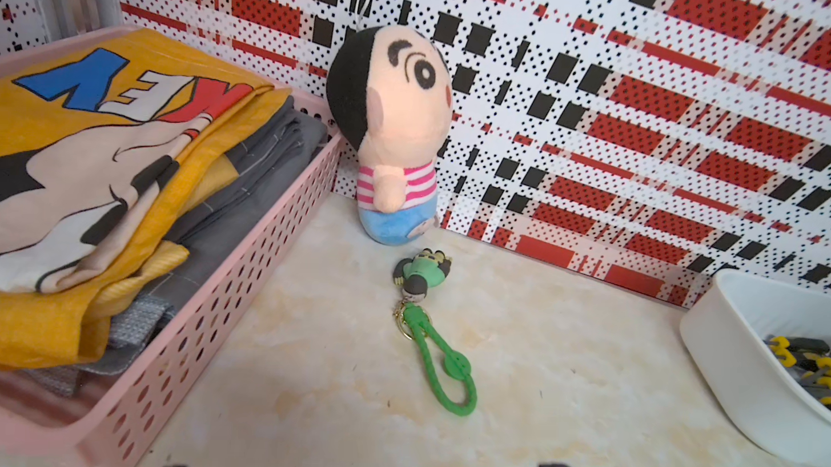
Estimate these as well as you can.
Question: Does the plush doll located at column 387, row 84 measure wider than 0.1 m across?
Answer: no

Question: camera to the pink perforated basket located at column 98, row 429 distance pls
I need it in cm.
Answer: around 15.5 cm

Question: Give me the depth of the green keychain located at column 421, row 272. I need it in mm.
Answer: around 342 mm

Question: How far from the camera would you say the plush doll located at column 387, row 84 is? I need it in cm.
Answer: around 27.9 cm

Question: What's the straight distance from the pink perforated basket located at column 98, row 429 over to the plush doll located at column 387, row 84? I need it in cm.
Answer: around 25.6 cm

